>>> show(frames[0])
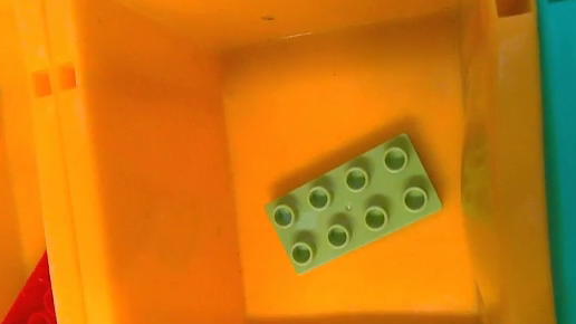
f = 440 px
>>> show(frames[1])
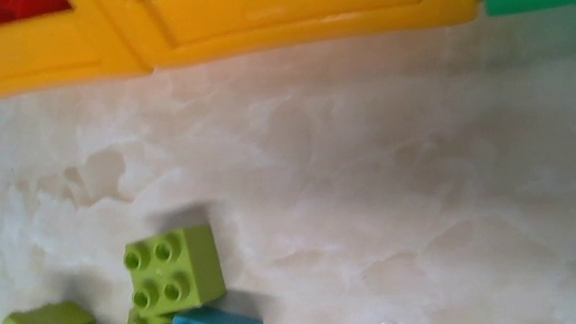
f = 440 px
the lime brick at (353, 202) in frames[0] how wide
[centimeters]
Roughly 3.2 centimetres.
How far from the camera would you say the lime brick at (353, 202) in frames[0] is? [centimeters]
Roughly 17.3 centimetres.
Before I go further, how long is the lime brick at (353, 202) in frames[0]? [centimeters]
Roughly 6.3 centimetres.
